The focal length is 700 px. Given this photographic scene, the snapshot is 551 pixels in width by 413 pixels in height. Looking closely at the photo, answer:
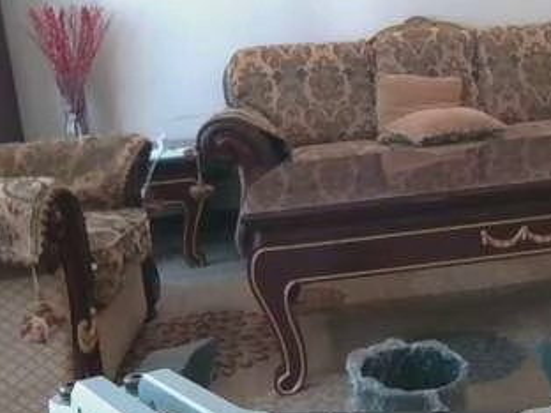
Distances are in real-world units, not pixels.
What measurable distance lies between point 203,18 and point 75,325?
2.43 m

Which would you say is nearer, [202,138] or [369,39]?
[202,138]

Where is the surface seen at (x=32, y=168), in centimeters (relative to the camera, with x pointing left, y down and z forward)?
(79.8, -12.7, 238.1)

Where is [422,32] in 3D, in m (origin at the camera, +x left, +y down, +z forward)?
(-0.769, -0.906, 3.549)

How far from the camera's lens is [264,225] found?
69.22 inches

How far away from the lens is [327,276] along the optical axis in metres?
1.82

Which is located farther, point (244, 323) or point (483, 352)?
point (244, 323)

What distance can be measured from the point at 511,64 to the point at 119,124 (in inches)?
83.35

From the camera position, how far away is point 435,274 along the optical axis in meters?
2.61

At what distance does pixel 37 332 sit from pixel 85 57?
8.148 feet

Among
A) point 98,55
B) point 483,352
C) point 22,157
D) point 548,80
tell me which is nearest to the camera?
point 483,352

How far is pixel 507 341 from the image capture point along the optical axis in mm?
2019

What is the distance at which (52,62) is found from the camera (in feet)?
11.89

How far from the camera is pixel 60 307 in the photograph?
5.520ft

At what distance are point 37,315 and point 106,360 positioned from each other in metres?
0.48

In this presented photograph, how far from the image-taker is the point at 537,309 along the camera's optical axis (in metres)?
2.21

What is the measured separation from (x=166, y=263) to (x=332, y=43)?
1.40m

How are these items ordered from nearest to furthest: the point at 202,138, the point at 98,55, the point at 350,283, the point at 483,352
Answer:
the point at 483,352 → the point at 350,283 → the point at 202,138 → the point at 98,55

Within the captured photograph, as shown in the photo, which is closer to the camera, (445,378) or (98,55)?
(445,378)

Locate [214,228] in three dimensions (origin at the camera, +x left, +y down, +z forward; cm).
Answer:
(32.3, 11.9, 384.6)

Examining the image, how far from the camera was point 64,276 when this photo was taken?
5.557ft

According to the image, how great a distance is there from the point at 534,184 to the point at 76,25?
2.75 metres

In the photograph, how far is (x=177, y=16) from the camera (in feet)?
12.36
